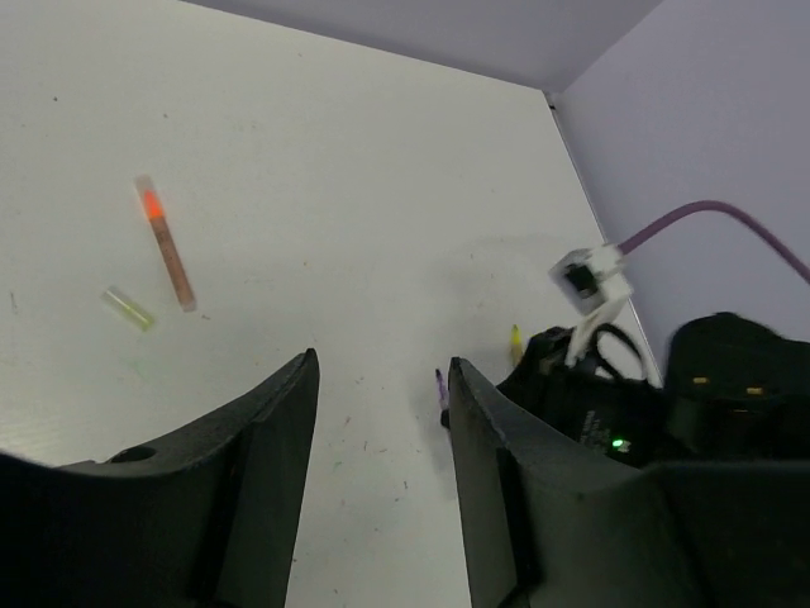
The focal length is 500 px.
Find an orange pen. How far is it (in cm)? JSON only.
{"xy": [144, 186], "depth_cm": 41.5}
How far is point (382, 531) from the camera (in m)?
0.421
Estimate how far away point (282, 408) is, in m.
0.103
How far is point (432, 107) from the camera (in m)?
0.656
